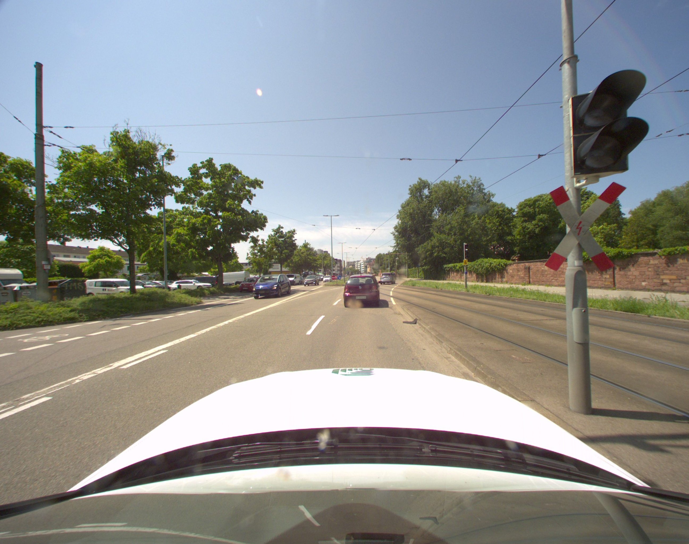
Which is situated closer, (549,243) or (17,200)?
(17,200)

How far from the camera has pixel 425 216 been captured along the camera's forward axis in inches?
1877

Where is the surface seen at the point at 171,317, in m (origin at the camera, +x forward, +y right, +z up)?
(10.19, -7.04, -1.85)

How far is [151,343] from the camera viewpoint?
606 centimetres

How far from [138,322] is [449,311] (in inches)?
441

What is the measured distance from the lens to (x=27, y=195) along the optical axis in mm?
13177

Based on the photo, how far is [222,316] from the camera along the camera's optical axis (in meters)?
10.1

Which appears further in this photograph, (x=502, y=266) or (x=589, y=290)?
(x=502, y=266)

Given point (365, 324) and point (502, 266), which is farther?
point (502, 266)

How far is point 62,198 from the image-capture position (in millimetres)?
11494

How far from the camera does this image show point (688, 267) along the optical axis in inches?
440

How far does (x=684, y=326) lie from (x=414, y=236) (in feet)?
141

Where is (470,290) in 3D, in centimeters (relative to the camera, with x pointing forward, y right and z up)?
(1735, 812, -134)

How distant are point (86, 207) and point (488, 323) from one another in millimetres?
17033

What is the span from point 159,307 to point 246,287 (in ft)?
39.5

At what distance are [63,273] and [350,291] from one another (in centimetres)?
5111

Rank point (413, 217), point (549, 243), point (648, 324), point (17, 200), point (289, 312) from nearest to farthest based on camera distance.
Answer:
1. point (648, 324)
2. point (289, 312)
3. point (17, 200)
4. point (413, 217)
5. point (549, 243)

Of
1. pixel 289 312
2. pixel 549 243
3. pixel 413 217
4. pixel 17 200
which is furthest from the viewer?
pixel 549 243

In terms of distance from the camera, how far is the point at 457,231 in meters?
40.2

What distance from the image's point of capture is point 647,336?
5267mm

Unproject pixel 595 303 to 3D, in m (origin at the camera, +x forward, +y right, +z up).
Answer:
(9.08, 8.67, -1.14)

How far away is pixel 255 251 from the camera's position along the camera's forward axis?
113 ft

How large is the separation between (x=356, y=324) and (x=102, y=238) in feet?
46.8
